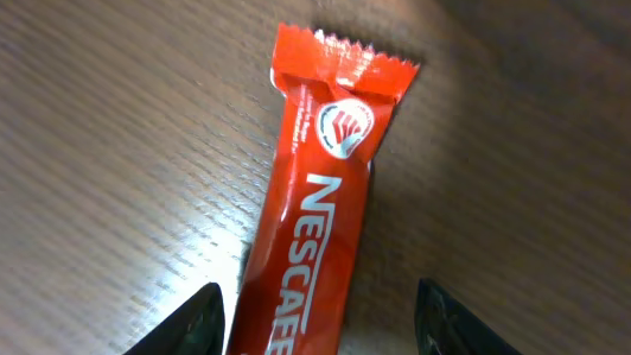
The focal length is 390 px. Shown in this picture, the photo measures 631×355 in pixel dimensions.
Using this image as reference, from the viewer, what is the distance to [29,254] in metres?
0.113

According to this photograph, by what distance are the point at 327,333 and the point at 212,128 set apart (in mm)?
63

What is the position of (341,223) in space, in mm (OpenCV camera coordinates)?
(6, 11, 94)

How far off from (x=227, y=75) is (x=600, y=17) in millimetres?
102

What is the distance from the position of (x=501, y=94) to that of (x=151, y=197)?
102 mm

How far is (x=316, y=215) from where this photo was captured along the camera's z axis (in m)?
0.092

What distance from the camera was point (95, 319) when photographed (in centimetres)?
11.1

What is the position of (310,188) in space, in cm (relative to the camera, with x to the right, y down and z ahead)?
(-0.1, 0.2, 9.1)

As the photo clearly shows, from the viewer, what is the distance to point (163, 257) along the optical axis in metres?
0.110

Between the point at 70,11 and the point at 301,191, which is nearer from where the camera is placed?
the point at 301,191

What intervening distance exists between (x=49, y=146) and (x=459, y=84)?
0.119 meters

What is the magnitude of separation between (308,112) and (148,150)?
0.167 ft

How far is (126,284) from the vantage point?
111 millimetres

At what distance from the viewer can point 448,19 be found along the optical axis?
105 mm

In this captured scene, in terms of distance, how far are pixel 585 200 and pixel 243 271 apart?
0.311ft

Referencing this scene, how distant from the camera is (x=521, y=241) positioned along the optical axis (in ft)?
0.340

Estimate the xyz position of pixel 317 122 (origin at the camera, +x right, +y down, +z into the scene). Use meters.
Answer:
(0.000, -0.013, 0.090)

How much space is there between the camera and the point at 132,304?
11.1cm

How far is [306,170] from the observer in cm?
9.1
